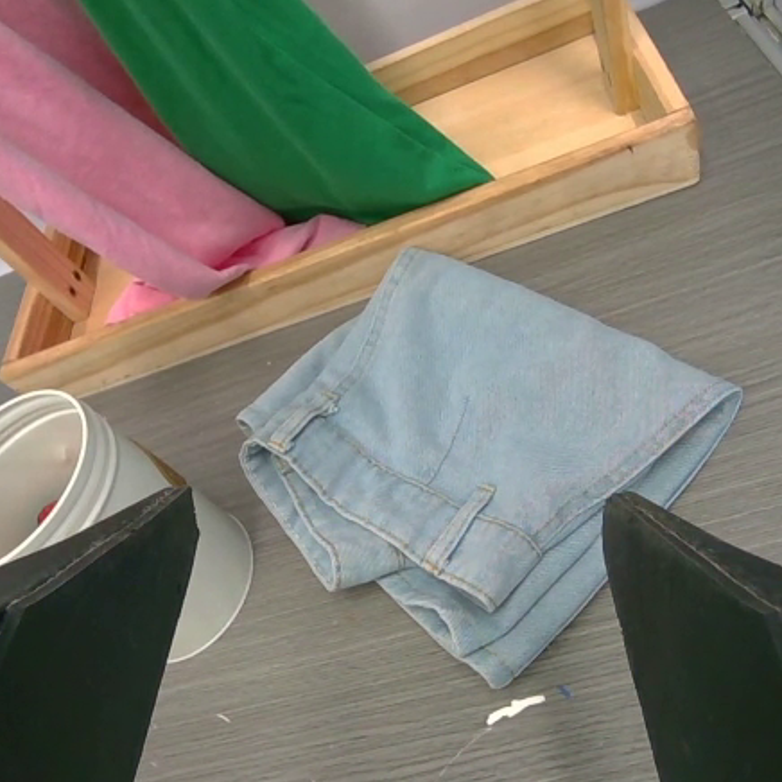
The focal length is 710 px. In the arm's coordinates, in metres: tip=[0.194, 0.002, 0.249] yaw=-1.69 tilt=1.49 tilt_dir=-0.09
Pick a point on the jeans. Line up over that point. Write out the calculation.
Jeans: at (442, 452)
Going straight down, the gripper lands at: (582, 730)
Offset right in the picture ≈ -0.060 m
Offset up in the picture ≈ 0.158 m
Picture right, in the arm's axes = (cos(yaw), sin(yaw)) = (cos(-1.69), sin(-1.69)) = (-0.119, -0.993)
Picture up, in the arm's axes = (-sin(yaw), cos(yaw)) = (0.993, -0.119)
Move = offset right · picture right + offset up · picture up = -0.060 · (-0.119, -0.993) + 0.158 · (0.993, -0.119) = (0.164, 0.041) m
New position = tip + move = (0.194, 0.002) + (0.164, 0.041) = (0.358, 0.043) m
Distance to move = √(0.164² + 0.041²) = 0.169 m
Lined up to begin with (within 0.02 m)? 0.169 ≥ 0.02, so no
